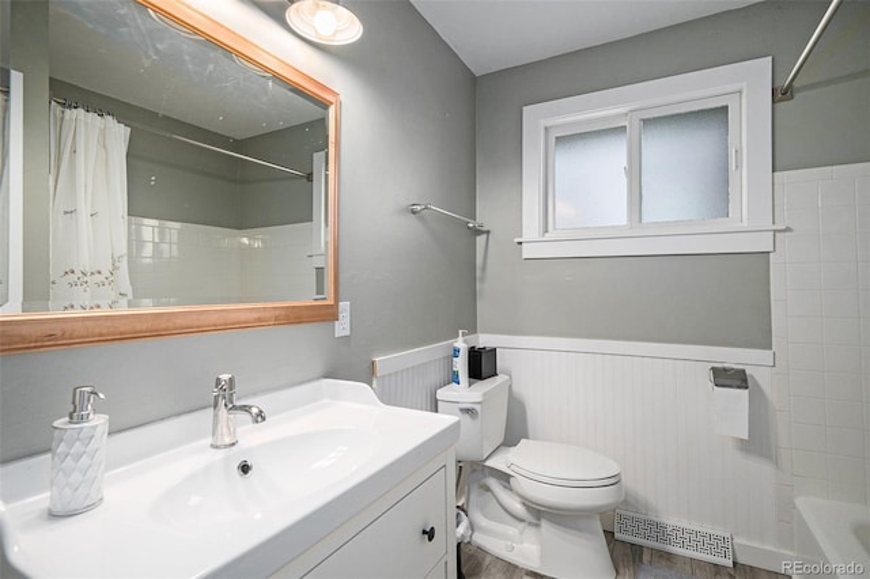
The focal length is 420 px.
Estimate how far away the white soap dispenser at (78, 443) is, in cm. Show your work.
Endpoints: (82, 385), (76, 514)
Physical span: about 19.6 cm
Apparent span = sqrt((82 - 76)^2 + (514 - 385)^2) = 129 px
Depth = focal length * physical span / apparent span = 420 * 19.6 / 129 = 63.8 cm
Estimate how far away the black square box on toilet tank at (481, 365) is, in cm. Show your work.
Endpoints: (482, 346), (482, 380)
Physical span: about 16.6 cm
Apparent span = 380 - 346 = 34 px
Depth = focal length * physical span / apparent span = 420 * 16.6 / 34 = 205.1 cm
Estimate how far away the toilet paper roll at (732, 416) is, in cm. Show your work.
Endpoints: (729, 388), (729, 437)
Physical span: about 19.9 cm
Apparent span = 437 - 388 = 49 px
Depth = focal length * physical span / apparent span = 420 * 19.9 / 49 = 170.6 cm
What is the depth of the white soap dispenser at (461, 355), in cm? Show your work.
Endpoints: (460, 329), (462, 388)
Physical span: about 27.1 cm
Apparent span = sqrt((462 - 460)^2 + (388 - 329)^2) = 59 px
Depth = focal length * physical span / apparent span = 420 * 27.1 / 59 = 192.9 cm
